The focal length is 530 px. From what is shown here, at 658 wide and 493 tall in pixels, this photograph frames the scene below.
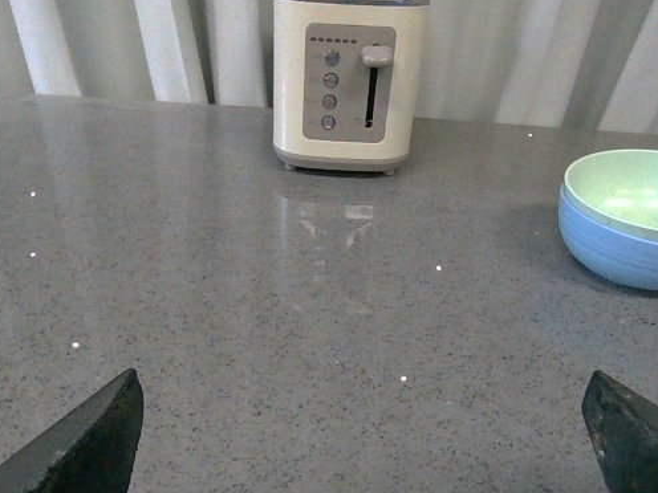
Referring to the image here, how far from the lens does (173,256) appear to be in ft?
1.398

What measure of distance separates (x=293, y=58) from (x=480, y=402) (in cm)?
36.6

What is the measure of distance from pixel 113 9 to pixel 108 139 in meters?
0.238

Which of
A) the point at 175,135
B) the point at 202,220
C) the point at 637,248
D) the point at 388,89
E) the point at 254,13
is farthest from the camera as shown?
the point at 254,13

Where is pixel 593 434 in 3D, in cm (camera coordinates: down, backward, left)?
(3.5, -9.8, -4.9)

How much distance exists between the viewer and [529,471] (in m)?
0.258

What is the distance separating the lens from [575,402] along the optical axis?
0.303 meters

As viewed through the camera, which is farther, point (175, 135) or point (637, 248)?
point (175, 135)

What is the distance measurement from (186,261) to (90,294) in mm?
77

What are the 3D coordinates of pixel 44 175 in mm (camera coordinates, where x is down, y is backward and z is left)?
(-77, -563, 307)

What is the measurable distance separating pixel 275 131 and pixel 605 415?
517mm

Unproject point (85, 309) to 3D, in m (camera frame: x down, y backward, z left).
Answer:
(0.043, -0.356, 0.168)

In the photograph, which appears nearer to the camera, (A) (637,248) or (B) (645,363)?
(B) (645,363)

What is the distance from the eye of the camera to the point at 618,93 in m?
0.772

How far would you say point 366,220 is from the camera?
1.644ft

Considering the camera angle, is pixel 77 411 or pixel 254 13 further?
pixel 254 13

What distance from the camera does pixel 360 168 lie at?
0.568 metres

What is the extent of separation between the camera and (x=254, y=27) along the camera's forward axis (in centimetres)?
76.0

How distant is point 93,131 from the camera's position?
702mm

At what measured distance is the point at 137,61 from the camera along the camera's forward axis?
81.3 cm

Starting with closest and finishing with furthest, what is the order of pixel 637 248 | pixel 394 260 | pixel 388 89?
pixel 637 248, pixel 394 260, pixel 388 89

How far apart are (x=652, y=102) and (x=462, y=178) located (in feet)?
1.224

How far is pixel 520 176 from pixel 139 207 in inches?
16.55
